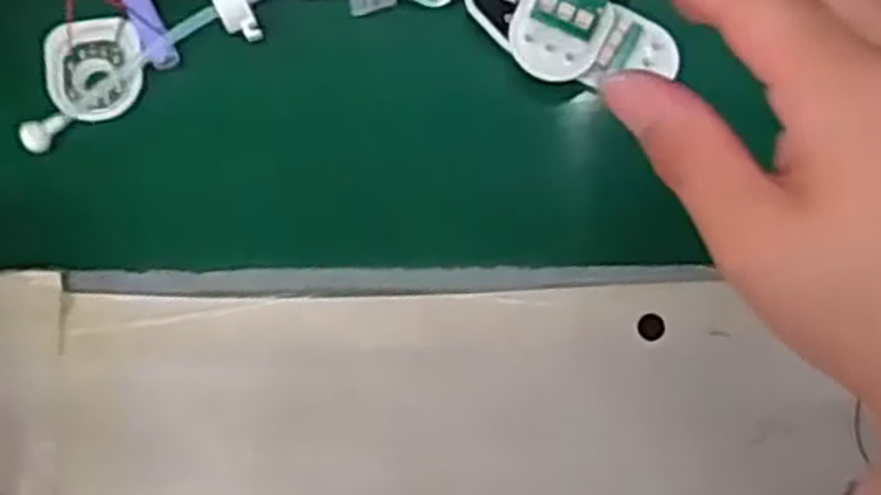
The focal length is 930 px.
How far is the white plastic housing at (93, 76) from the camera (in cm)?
48.0
